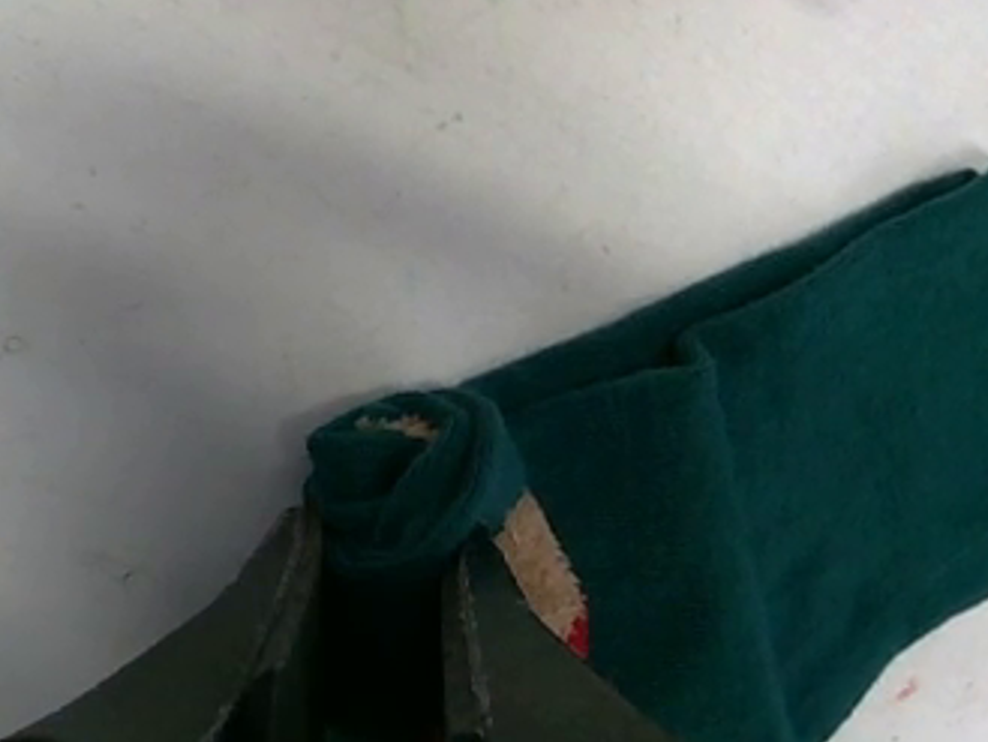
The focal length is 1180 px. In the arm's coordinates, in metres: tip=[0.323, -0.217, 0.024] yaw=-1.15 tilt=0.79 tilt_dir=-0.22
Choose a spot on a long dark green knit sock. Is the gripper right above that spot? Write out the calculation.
Long dark green knit sock: at (788, 467)
Where the gripper would land: (393, 540)
Gap right in the picture ~ 0.075 m
Gap up in the picture ~ -0.005 m (measured parallel to the ground, though from here the point appears above the landing spot)
Picture right, in the arm's axes = (cos(yaw), sin(yaw)) = (cos(-1.15), sin(-1.15)) = (0.408, -0.913)
Picture up, in the arm's axes = (-sin(yaw), cos(yaw)) = (0.913, 0.408)
Move = gap right * picture right + gap up * picture up = 0.075 * (0.408, -0.913) + (-0.005) * (0.913, 0.408) = (0.026, -0.071) m
Target = tip + move = (0.323, -0.217) + (0.026, -0.071) = (0.349, -0.288) m
Distance to move = sqrt(0.026**2 + (-0.071)**2) = 0.076 m
Lined up (within 0.02 m)? 0.076 >= 0.02, so no
